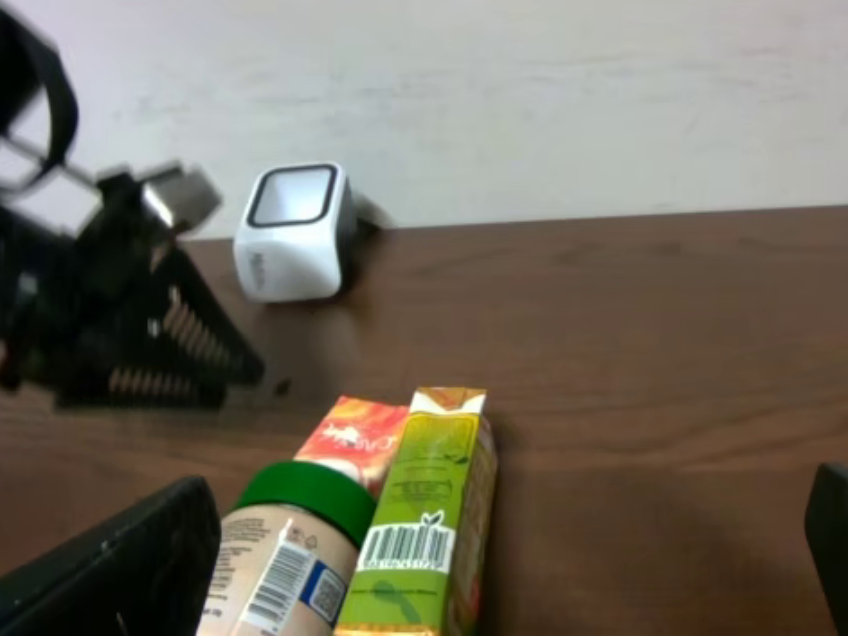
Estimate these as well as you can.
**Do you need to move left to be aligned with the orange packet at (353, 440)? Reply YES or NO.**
YES

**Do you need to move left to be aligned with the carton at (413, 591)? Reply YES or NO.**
YES

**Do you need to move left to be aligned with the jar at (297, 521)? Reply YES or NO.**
YES

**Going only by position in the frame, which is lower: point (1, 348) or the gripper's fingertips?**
the gripper's fingertips

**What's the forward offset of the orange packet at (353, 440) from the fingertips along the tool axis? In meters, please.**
0.165 m

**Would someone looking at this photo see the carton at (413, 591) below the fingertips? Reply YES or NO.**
YES

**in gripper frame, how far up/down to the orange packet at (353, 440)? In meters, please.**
down: 0.109 m

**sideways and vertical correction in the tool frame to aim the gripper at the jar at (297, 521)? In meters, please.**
left: 0.079 m and down: 0.097 m

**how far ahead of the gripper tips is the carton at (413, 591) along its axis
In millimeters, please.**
71 mm

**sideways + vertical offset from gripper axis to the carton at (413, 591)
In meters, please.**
left: 0.031 m and down: 0.102 m

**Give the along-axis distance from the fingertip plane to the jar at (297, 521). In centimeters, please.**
9.8 cm

